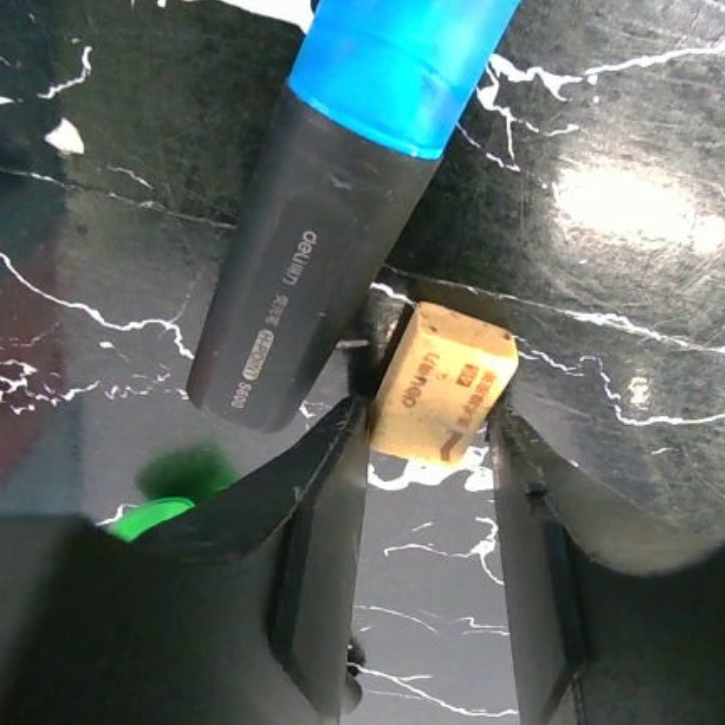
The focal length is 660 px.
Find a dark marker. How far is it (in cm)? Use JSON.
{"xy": [418, 2], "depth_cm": 9.1}
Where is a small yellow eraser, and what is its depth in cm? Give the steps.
Location: (448, 373)
Edges: (390, 367), (488, 410)
Apparent span = √((488 - 390)² + (410 - 367)²) = 107 px
Real span ≈ 2.3 cm
Depth = focal length × real span / apparent span = 660 × 2.3 / 107 = 14.2 cm
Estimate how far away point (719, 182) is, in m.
0.122
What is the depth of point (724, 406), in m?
0.154
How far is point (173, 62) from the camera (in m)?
0.110
